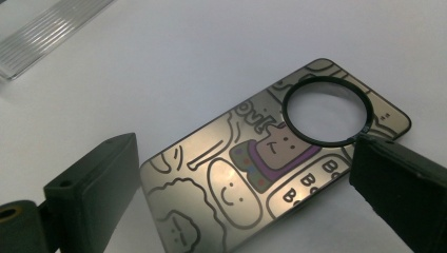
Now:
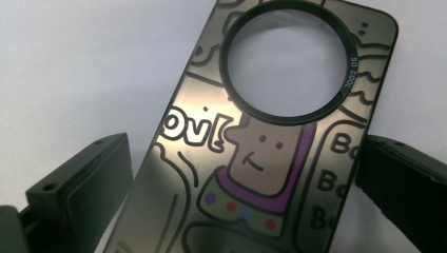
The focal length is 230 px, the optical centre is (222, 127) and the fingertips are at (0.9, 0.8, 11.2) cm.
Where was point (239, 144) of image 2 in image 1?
[271, 135]
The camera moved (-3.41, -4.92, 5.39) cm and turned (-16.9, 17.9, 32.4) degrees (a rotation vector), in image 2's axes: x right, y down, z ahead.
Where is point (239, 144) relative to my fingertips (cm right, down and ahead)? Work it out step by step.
Match in image 1: (271, 135)
Lens distortion: small
Without the rotation = (271, 135) rotated by (16.9, -17.9, -32.4) degrees = (179, 61)
Shift in y = 61 - 144 = -83 px
Pixels from centre = 61 - 127 = -66 px
Depth = (focal length * move down - pixels from centre * move ahead) / shift = (230 * (-4.92) - (-66) * 5.39) / (-83) = (-1131.6 - (-355.74)) / (-83) = -775.86 / (-83) = 9.3 cm
Right of the camera = (x - centre x) * depth / focal length = (239 - 222) * 9.3 / 230 = 0.7 cm
Down from the camera = (y - centre y) * depth / focal length = (144 - 127) * 9.3 / 230 = 0.7 cm
Offset = (right, down, depth) - fingertips = (0.7, 0.7, 9.3) - (0.9, 0.8, 11.2) = (-0.2, -0.1, -1.9) cm
Between the fingers? yes
